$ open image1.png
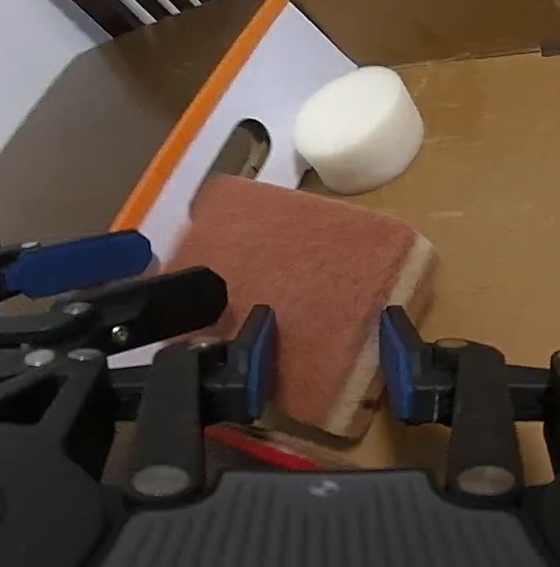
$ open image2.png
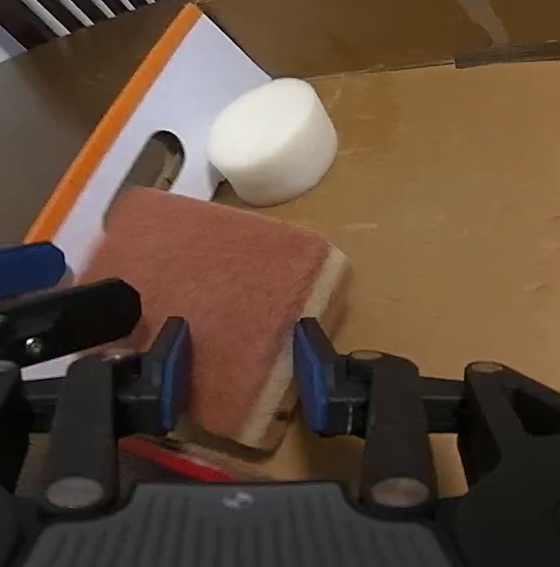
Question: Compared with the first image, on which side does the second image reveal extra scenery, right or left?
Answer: right

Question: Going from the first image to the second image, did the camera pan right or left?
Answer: right

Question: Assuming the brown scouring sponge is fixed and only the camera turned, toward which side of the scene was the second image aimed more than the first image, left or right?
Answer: right

